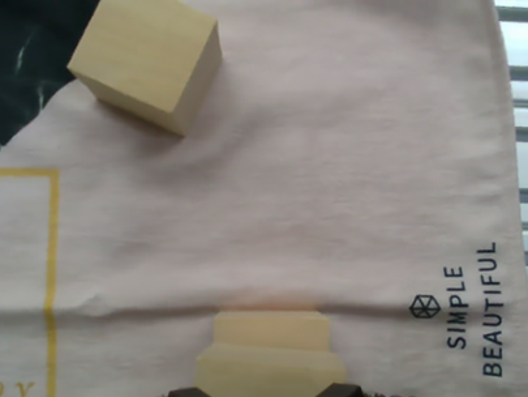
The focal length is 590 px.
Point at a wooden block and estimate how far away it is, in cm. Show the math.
Pixel: (293, 331)
Endpoints: (214, 331), (329, 331)
Span in pixels = 329 - 214 = 115 px
Physical span ≈ 6.2 cm
Depth = focal length · physical span / span in pixels = 590 · 6.2 / 115 = 31.8 cm
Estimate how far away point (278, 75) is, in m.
0.376
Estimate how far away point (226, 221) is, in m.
0.366
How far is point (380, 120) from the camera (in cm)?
37.6
